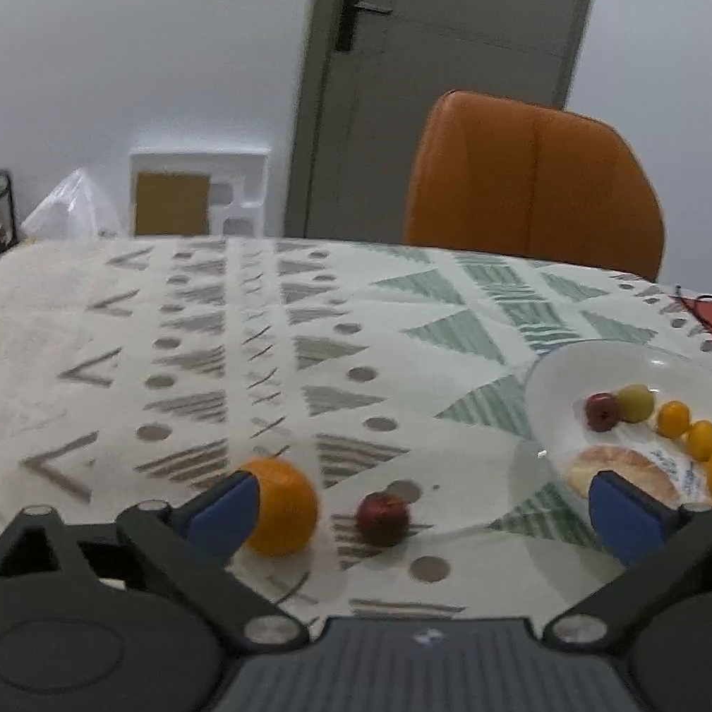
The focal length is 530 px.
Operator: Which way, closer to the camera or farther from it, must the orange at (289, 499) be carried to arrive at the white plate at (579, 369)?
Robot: farther
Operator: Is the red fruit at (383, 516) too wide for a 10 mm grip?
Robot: Yep
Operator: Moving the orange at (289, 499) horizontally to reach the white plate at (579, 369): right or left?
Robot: right
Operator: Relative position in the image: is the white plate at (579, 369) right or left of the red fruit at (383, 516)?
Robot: right
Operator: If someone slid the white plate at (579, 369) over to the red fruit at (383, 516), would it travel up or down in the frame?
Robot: down
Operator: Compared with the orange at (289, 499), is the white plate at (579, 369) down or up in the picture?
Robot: up
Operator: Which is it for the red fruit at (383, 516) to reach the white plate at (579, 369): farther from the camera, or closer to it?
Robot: farther
